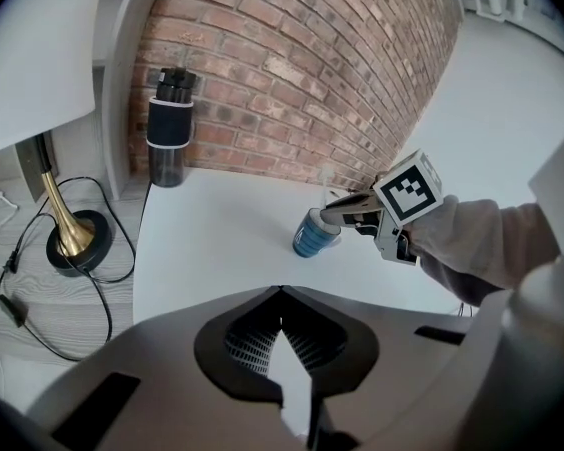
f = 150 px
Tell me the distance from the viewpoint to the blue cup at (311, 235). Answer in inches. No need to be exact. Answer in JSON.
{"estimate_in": 11}
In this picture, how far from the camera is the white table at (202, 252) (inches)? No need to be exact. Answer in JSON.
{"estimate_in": 10}
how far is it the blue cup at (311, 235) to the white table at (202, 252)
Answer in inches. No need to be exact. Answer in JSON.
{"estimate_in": 8}
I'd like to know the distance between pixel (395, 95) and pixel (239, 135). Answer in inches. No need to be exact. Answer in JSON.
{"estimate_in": 31}
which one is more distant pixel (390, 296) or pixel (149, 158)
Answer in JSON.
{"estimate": "pixel (390, 296)"}
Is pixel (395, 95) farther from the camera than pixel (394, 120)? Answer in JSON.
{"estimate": false}
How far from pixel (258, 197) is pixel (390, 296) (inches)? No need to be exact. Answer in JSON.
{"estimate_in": 19}
